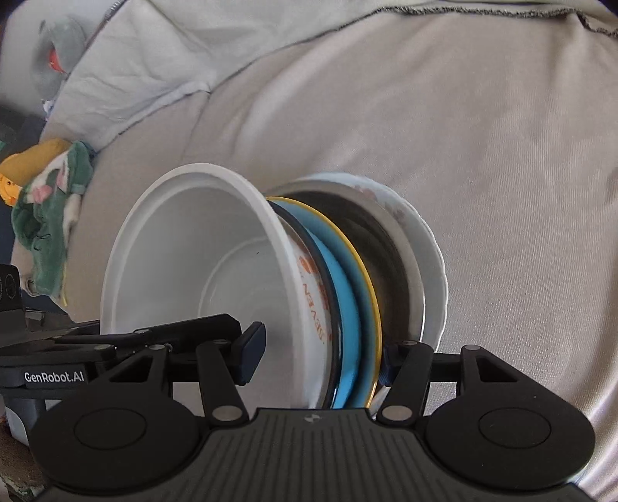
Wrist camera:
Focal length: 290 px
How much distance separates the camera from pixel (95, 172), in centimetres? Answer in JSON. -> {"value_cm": 70.7}
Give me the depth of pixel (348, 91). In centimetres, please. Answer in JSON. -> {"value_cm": 27.6}
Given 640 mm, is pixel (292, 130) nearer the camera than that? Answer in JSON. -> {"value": true}
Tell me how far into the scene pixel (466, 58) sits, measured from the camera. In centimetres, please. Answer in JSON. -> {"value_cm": 21.6}
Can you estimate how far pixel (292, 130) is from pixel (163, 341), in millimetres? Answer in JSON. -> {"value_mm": 265}
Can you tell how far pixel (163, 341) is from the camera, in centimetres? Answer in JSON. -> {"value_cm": 11.2}
